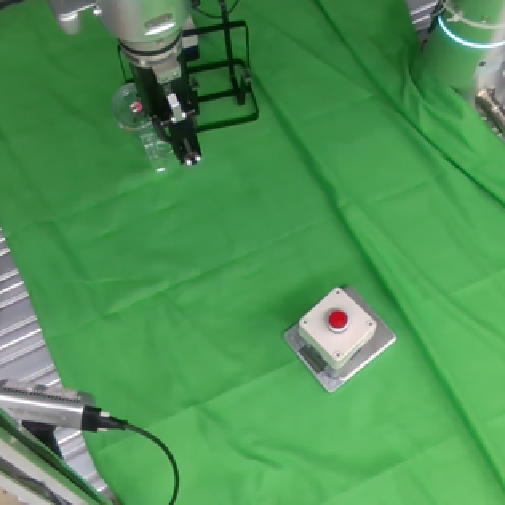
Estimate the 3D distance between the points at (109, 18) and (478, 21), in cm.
54.8
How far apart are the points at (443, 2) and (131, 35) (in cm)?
52.3
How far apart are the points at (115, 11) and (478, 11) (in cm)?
53.9
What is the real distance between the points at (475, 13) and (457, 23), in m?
0.037
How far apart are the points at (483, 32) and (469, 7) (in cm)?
4.9
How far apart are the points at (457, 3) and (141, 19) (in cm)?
50.9
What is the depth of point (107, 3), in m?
0.699
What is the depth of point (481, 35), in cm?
105.5
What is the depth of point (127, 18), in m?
0.708
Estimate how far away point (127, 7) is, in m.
0.695
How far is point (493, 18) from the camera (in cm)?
102.3
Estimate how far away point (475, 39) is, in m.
1.063
